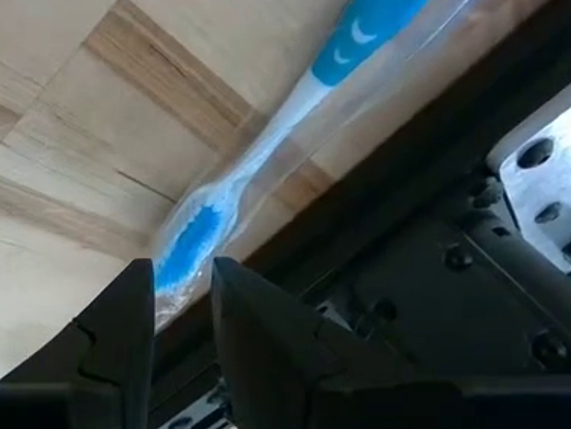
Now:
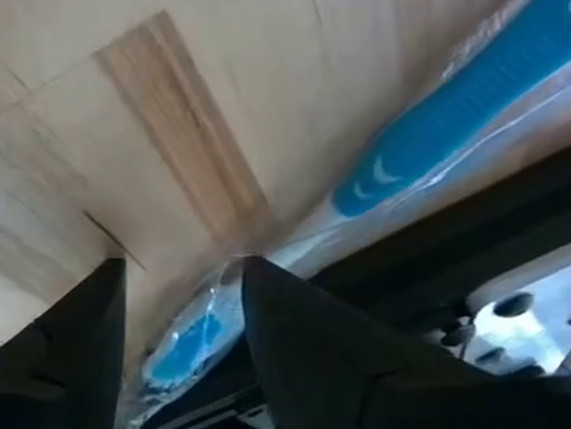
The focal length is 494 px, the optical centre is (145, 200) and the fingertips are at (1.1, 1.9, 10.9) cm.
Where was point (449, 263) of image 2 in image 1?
[464, 134]
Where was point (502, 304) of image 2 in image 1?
[523, 154]
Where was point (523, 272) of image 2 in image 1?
[533, 120]
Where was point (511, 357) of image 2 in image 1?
[569, 207]
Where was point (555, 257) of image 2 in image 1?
[562, 97]
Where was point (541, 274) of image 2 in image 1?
[552, 116]
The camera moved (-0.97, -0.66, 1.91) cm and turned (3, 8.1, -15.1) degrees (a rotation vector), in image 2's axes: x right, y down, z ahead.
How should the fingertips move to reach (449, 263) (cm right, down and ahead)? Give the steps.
Match in image 1: (464, 134)
Lens distortion: small
With the camera's turn undone = (464, 134) rotated by (-3, -8.1, 15.1) degrees = (375, 234)
Parallax in x = 375 - 449 = -74 px
Pixels from centre = 375 - 145 = 230 px
Depth = (focal length · move right - pixels from centre · move ahead) / parallax = (494 · (-0.97) - 230 · 1.91) / (-74) = (-479.18 - 439.3) / (-74) = -918.48 / (-74) = 12.4 cm
Right of the camera = (x - centre x) · depth / focal length = (449 - 145) · 12.4 / 494 = 7.6 cm
Down from the camera = (y - centre y) · depth / focal length = (263 - 200) · 12.4 / 494 = 1.6 cm
Offset = (right, down, depth) - fingertips = (7.6, 1.6, 12.4) - (1.1, 1.9, 10.9) = (6.5, -0.3, 1.5) cm
Would the fingertips close on that exact spot? no
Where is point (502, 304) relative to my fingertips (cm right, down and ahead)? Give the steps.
Match in image 1: (523, 154)
Lens distortion: small
With the camera's turn undone = (523, 154) rotated by (-3, -8.1, 15.1) degrees = (419, 265)
Parallax in x = 419 - 502 = -83 px
Pixels from centre = 419 - 145 = 274 px
Depth = (focal length · move right - pixels from centre · move ahead) / parallax = (494 · (-0.97) - 274 · 1.91) / (-83) = (-479.18 - 523.34) / (-83) = -1002.52 / (-83) = 12.1 cm
Right of the camera = (x - centre x) · depth / focal length = (502 - 145) · 12.1 / 494 = 8.7 cm
Down from the camera = (y - centre y) · depth / focal length = (304 - 200) · 12.1 / 494 = 2.5 cm
Offset = (right, down, depth) - fingertips = (8.7, 2.5, 12.1) - (1.1, 1.9, 10.9) = (7.6, 0.6, 1.2) cm
Would the fingertips close on that exact spot? no
